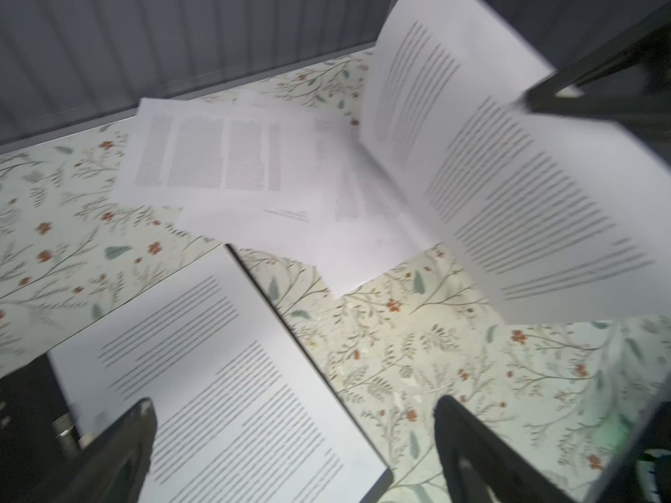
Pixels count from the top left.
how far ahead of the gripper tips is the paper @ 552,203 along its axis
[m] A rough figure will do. 0.14
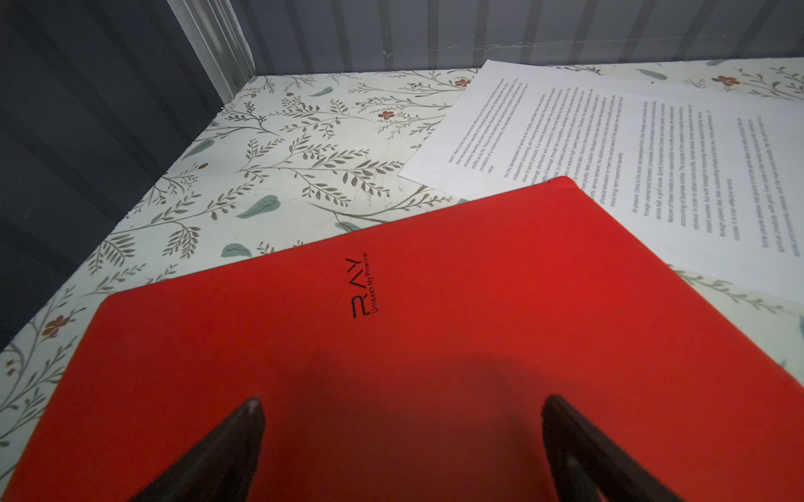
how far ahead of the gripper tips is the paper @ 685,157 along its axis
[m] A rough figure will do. 0.15
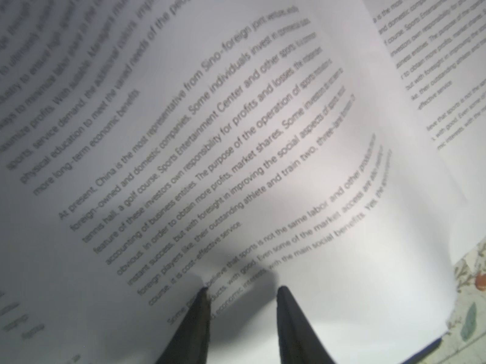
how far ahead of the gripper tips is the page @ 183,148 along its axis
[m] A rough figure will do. 0.02
